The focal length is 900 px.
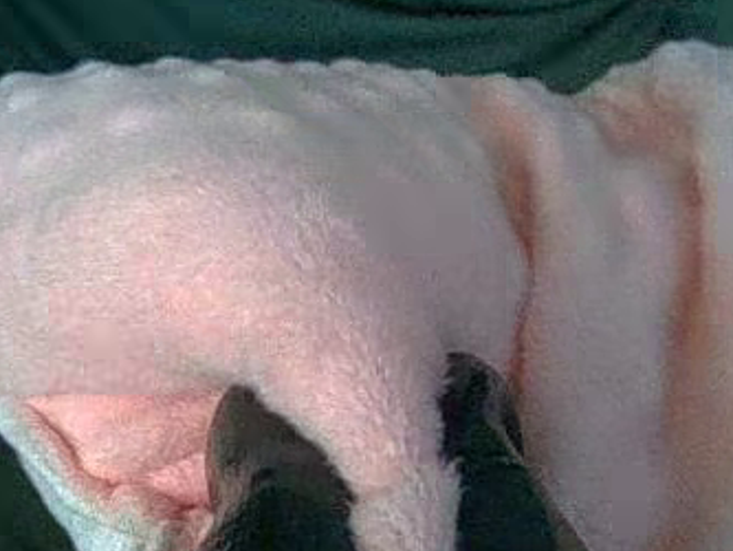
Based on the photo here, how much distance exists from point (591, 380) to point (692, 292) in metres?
0.025

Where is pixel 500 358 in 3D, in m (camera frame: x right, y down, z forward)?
(0.015, 0.010, 0.103)

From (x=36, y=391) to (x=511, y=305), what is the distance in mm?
60

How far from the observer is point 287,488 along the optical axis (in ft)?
0.222

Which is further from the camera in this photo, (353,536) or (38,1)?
(38,1)

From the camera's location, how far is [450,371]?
0.079m

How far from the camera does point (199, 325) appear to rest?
0.082 meters

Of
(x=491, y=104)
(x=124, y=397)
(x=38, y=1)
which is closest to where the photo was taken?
(x=124, y=397)

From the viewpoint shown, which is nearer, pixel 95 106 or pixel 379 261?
pixel 379 261

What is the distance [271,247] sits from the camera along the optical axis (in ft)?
0.260

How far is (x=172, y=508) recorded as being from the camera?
11.6cm

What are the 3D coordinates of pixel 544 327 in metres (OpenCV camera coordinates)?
(0.022, 0.007, 0.112)

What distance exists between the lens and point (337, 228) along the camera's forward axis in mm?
82

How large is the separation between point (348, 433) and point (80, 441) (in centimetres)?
5.9

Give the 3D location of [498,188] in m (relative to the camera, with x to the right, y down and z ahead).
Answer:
(0.018, -0.012, 0.127)

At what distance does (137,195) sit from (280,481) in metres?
0.036

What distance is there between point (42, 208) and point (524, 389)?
0.197ft

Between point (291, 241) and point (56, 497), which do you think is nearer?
point (291, 241)

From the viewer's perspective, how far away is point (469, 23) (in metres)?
0.554

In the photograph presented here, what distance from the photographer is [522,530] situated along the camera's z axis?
0.066 meters

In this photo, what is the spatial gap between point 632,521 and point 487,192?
44 mm

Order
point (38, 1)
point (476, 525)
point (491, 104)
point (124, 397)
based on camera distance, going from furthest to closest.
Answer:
point (38, 1)
point (491, 104)
point (124, 397)
point (476, 525)

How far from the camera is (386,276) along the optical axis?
0.264ft
